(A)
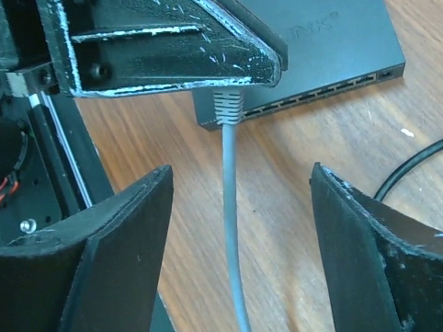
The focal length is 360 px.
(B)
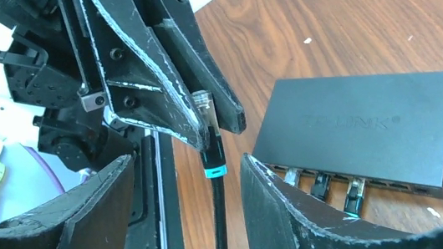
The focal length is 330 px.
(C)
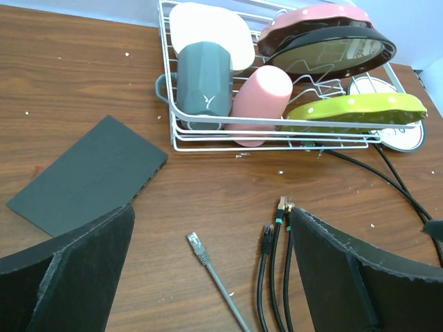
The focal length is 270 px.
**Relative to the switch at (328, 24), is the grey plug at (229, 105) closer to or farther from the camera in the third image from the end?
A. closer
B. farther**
A

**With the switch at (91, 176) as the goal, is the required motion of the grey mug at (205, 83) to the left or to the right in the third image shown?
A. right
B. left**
B

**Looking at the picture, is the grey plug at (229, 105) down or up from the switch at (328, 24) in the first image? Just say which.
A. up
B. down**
B

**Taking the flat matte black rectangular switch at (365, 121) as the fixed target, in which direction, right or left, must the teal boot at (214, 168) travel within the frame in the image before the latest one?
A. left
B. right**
B

